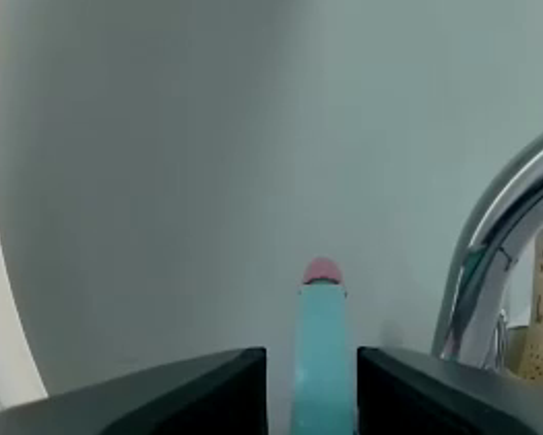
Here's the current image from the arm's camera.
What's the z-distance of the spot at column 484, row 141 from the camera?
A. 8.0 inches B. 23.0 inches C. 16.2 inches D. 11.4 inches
C.
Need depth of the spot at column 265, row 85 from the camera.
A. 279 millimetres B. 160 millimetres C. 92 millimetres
A.
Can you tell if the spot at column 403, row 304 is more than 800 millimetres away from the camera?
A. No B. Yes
A.
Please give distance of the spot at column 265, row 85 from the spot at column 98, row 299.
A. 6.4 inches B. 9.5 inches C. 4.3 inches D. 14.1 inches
B.
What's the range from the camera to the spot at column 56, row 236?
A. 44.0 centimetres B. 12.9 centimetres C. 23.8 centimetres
C.
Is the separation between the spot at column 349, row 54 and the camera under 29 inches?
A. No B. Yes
B.
